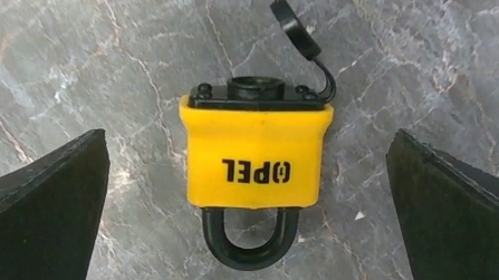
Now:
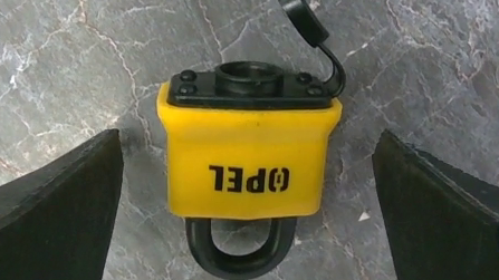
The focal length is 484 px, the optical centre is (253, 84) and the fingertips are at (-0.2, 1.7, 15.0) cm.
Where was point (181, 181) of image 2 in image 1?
[198, 173]
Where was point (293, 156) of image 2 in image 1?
[293, 151]
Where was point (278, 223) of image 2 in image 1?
[283, 216]
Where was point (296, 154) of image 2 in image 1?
[296, 149]
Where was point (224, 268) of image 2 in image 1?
[236, 258]
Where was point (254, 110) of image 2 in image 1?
[259, 110]
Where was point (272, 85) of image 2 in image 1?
[275, 91]
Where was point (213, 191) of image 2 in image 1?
[226, 182]
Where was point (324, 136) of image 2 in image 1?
[319, 133]
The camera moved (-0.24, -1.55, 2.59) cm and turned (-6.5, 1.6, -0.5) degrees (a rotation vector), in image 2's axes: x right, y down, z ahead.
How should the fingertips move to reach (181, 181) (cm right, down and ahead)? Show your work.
Match in image 1: (198, 173)
Lens distortion: small
Corrected for the turn = (198, 173) rotated by (6.5, -1.6, 0.5) degrees = (185, 117)
Shift in y = 117 - 181 = -64 px
Pixels from centre = 117 - 84 = 33 px
Depth = (focal length * move down - pixels from centre * move ahead) / shift = (484 * (-1.55) - 33 * 2.59) / (-64) = (-750.2 - 85.47) / (-64) = -835.67 / (-64) = 13.1 cm
Right of the camera = (x - centre x) * depth / focal length = (181 - 253) * 13.1 / 484 = -1.9 cm
Down from the camera = (y - centre y) * depth / focal length = (181 - 84) * 13.1 / 484 = 2.6 cm
From the fingertips = (right, down, depth) - fingertips = (-1.9, 2.6, 13.1) - (-0.2, 1.7, 15.0) = (-1.7, 0.9, -1.9) cm
Between the fingers? yes
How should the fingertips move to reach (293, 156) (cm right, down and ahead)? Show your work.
Match in image 1: (293, 151)
Lens distortion: small
Corrected for the turn = (293, 151) rotated by (6.5, -1.6, 0.5) degrees = (279, 96)
Shift in y = 96 - 156 = -60 px
Pixels from centre = 96 - 84 = 12 px
Depth = (focal length * move down - pixels from centre * move ahead) / shift = (484 * (-1.55) - 12 * 2.59) / (-60) = (-750.2 - 31.08) / (-60) = -781.28 / (-60) = 13.0 cm
Right of the camera = (x - centre x) * depth / focal length = (293 - 253) * 13.0 / 484 = 1.1 cm
Down from the camera = (y - centre y) * depth / focal length = (156 - 84) * 13.0 / 484 = 1.9 cm
From the fingertips = (right, down, depth) - fingertips = (1.1, 1.9, 13.0) - (-0.2, 1.7, 15.0) = (1.3, 0.2, -2.0) cm
Between the fingers? maybe
